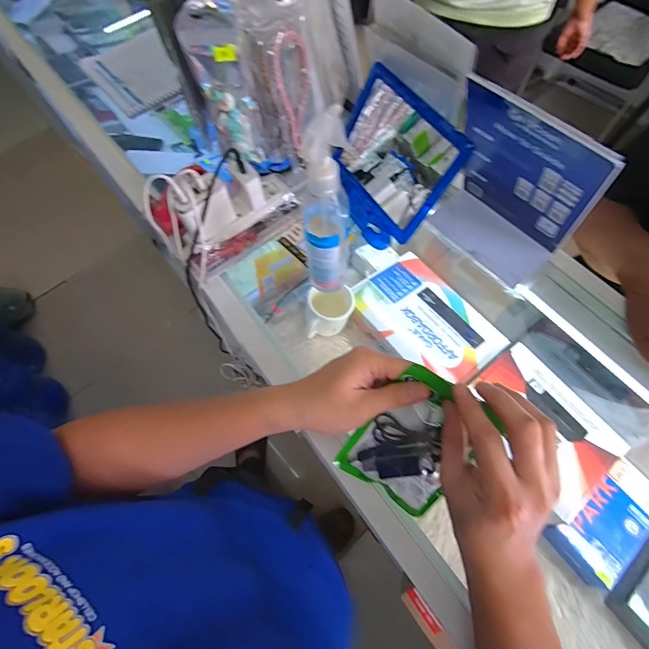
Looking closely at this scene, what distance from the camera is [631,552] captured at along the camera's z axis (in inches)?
20.59

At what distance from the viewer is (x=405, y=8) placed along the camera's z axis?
14.55 inches

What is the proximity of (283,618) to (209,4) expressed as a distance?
0.582 meters

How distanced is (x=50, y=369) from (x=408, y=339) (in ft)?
5.475

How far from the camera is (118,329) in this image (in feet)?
5.652

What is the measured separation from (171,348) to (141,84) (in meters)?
1.404

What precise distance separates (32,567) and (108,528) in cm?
5.4

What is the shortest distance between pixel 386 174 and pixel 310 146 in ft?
1.229

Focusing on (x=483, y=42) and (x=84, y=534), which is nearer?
(x=84, y=534)

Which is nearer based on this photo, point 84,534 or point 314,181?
point 84,534

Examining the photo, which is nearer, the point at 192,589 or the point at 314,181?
the point at 192,589

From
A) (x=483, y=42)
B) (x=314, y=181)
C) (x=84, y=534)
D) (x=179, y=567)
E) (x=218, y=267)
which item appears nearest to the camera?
(x=84, y=534)

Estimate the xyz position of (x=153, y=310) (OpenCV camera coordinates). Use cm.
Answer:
(-85.6, -6.9, 179.0)

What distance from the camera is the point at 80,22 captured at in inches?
48.17

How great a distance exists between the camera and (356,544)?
1.250m

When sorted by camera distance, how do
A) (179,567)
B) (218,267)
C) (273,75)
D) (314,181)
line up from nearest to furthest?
(179,567)
(314,181)
(273,75)
(218,267)

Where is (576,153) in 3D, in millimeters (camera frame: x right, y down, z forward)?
(210, -142, 297)

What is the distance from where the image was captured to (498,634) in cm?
26.3

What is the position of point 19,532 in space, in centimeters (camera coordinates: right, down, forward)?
(-17.4, 11.9, 20.4)

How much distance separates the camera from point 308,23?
0.385m

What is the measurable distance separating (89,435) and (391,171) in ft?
1.835

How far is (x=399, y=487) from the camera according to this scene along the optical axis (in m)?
0.342

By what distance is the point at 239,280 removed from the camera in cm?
70.4
